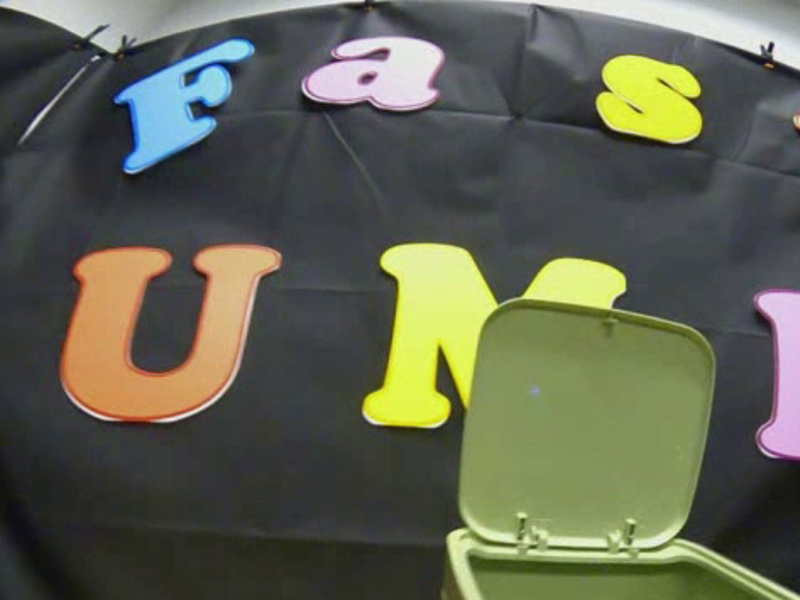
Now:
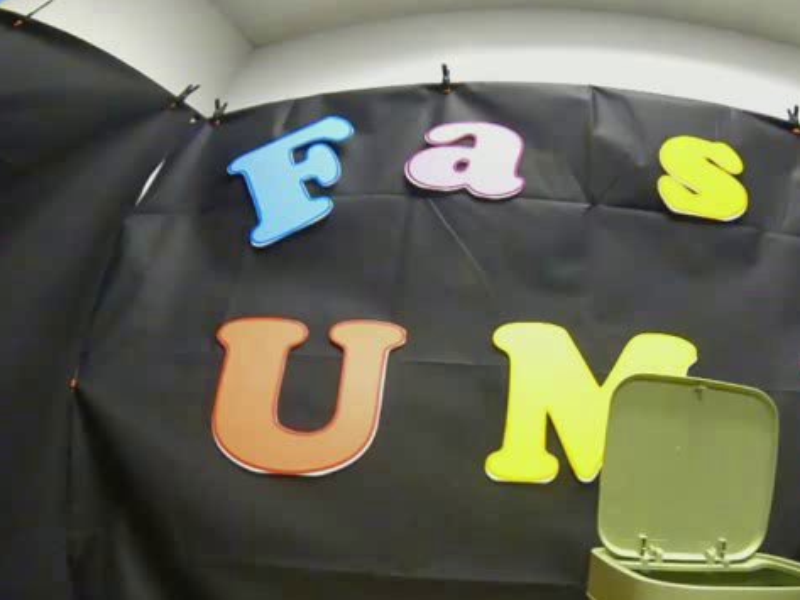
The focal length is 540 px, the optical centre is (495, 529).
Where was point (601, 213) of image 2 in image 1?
[525, 128]
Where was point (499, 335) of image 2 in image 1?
[388, 257]
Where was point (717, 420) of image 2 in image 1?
[632, 362]
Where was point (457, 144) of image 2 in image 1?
[367, 58]
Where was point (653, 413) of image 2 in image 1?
[546, 350]
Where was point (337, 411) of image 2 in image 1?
[196, 347]
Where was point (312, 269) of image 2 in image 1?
[186, 194]
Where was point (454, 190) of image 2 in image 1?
[354, 102]
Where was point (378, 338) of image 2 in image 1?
[248, 264]
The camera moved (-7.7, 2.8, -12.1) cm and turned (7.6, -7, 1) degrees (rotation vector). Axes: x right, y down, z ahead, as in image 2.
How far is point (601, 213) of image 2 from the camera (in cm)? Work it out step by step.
In image 1: (525, 128)
Lens distortion: too large to triangulate
Depth ≈ 82.7 cm
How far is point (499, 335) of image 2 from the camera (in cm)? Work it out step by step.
In image 1: (388, 257)
Lens distortion: too large to triangulate
Depth ≈ 81.6 cm
